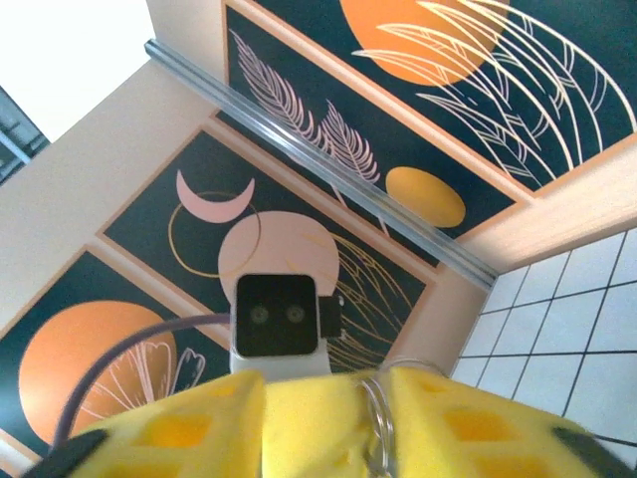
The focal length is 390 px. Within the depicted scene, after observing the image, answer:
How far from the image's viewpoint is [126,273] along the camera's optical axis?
763mm

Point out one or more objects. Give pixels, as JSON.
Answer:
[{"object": "ring wire", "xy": [377, 412]}]

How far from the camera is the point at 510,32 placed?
17.92 inches

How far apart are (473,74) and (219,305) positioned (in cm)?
59.2

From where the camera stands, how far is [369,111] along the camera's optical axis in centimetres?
69.4

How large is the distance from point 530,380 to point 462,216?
34.5cm

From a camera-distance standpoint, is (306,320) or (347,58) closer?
(306,320)

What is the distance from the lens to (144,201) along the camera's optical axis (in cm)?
81.0

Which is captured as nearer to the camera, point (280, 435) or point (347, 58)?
point (280, 435)

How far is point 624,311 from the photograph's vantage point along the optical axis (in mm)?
468

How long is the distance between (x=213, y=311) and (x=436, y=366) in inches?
18.14

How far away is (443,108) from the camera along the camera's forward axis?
1.959 feet

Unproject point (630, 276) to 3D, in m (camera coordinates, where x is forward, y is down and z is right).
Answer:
(0.493, 0.042, 0.395)

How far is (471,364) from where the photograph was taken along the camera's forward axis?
0.71 meters

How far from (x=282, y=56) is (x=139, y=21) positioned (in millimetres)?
407

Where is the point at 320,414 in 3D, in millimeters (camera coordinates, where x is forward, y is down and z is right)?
(106, 46, 1)

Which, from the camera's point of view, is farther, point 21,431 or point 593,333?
point 21,431

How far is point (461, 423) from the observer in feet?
0.23
